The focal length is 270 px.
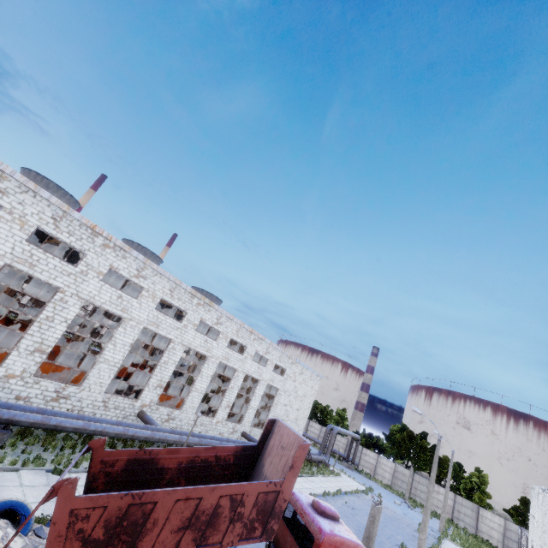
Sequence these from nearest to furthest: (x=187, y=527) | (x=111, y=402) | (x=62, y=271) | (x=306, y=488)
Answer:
(x=187, y=527)
(x=62, y=271)
(x=111, y=402)
(x=306, y=488)

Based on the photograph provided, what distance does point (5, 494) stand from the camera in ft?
31.7

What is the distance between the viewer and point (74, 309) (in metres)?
17.5

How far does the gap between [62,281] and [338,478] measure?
38.7 metres

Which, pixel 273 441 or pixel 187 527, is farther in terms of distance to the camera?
pixel 273 441

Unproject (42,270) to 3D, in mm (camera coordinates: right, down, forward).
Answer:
(-13644, -227, 16141)

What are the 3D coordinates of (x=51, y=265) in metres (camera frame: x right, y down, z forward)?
(-13.36, -0.49, 16.47)

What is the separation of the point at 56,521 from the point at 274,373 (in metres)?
29.3

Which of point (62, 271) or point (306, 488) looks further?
point (306, 488)

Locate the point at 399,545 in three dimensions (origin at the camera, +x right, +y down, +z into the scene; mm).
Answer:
(10036, 21682, 21922)

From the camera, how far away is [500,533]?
37594mm

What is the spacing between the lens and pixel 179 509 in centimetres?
723

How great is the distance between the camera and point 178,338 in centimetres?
2350

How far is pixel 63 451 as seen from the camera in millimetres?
12977

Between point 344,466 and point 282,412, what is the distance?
2013cm

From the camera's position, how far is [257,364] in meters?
31.7

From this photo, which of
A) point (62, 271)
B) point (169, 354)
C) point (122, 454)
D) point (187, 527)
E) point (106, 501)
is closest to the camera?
point (106, 501)

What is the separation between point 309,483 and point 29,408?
25.5 m

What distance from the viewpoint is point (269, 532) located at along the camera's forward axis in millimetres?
7773

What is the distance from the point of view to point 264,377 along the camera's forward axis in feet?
108

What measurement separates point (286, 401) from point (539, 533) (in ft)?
85.5

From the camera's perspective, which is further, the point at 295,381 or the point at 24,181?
the point at 295,381

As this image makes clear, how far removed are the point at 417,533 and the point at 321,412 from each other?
34085mm
